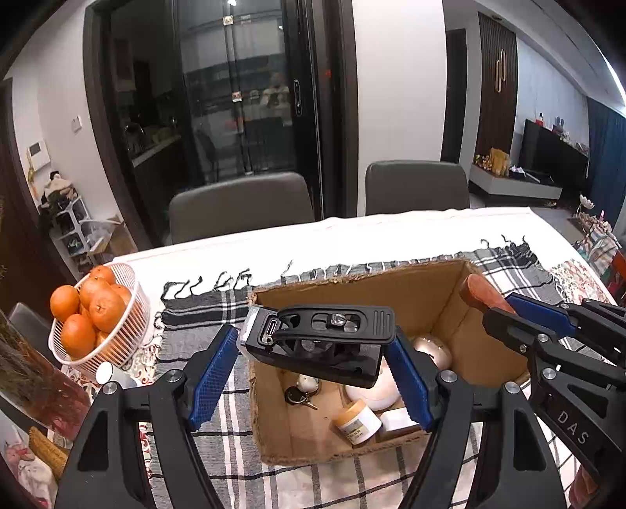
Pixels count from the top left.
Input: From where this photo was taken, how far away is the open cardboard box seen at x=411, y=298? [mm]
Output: 249
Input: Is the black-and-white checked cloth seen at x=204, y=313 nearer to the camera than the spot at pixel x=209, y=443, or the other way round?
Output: spot at pixel x=209, y=443
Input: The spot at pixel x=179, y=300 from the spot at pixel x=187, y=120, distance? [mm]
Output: 1171
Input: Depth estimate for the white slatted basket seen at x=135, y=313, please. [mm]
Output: 323
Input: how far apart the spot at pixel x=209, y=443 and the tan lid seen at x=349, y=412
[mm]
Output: 180
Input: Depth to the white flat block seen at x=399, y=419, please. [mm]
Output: 197
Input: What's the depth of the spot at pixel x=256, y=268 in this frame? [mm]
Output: 461
